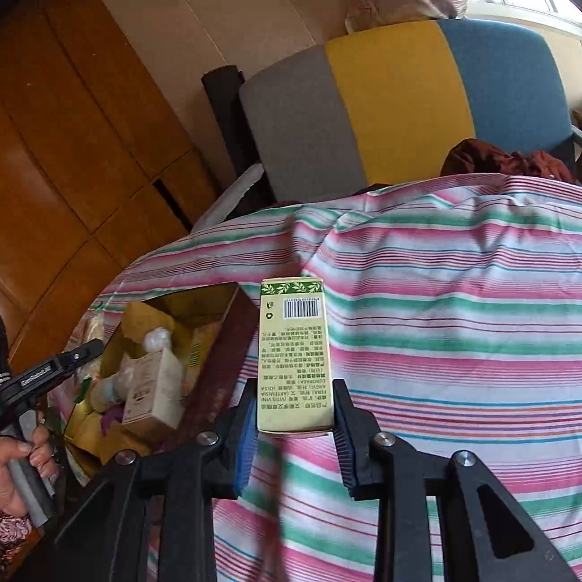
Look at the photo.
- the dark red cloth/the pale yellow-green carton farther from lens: The dark red cloth
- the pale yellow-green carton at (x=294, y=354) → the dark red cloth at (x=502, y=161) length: 22.8 inches
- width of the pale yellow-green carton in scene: 1.1 inches
